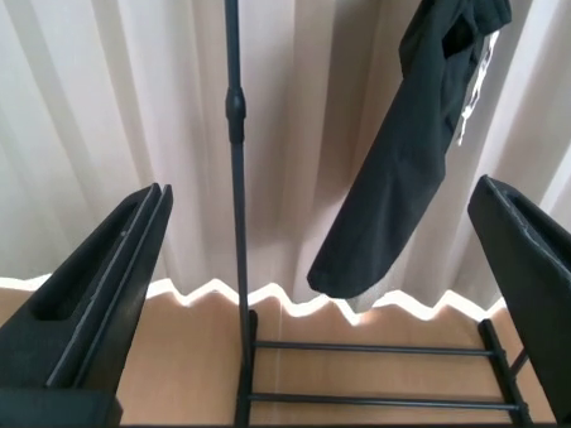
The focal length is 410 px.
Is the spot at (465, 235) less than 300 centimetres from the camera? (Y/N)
Y
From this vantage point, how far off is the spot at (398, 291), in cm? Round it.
approximately 142 centimetres
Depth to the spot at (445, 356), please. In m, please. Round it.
approximately 1.37 metres
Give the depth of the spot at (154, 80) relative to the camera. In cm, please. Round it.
approximately 103 centimetres
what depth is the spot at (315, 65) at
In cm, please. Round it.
approximately 95 centimetres
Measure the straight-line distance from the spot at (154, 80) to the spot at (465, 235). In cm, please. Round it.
approximately 97 centimetres
